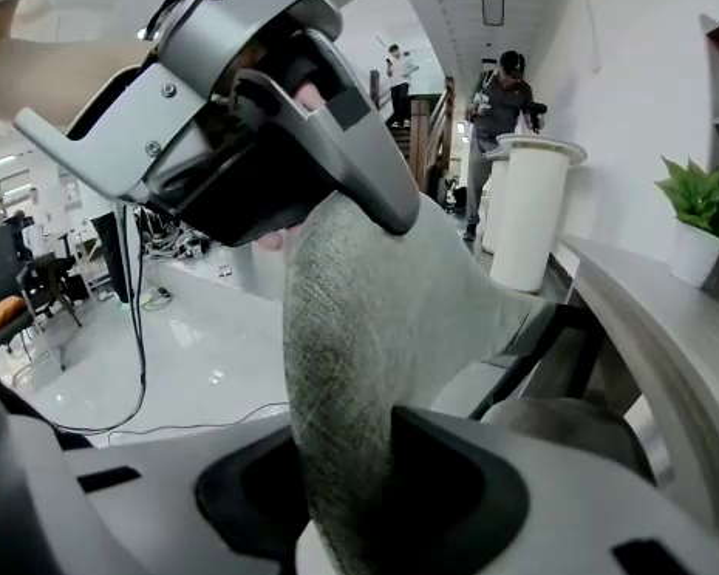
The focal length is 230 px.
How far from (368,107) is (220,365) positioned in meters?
1.216

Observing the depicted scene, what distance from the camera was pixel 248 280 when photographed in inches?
48.93

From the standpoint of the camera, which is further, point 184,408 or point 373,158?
point 184,408

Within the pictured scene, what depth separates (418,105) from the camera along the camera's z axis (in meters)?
1.821

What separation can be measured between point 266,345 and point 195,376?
14.90 inches

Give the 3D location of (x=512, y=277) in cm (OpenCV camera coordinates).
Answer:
(75.3, -5.3, 102.3)

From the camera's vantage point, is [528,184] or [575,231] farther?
[575,231]

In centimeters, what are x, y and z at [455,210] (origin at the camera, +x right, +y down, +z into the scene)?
(173.8, -140.3, 395.8)

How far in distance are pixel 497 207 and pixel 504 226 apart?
58.9cm

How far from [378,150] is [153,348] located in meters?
1.626

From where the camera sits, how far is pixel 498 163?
1.374 m

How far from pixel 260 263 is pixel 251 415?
37.91 inches

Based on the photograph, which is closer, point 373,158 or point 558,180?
point 373,158

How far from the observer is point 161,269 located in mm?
1598

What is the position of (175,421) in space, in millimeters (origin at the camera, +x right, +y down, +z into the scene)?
(-748, 535, 717)

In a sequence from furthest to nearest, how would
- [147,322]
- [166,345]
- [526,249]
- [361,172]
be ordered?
[147,322]
[166,345]
[526,249]
[361,172]

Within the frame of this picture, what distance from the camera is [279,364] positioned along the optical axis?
100.2 centimetres

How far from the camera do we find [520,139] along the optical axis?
0.777 metres

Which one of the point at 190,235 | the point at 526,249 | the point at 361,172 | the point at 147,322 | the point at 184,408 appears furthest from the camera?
the point at 190,235

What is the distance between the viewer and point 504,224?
103.1 cm

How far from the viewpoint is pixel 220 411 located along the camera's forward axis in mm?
776

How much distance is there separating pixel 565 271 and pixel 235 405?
1845mm

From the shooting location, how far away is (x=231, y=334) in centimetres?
118.9
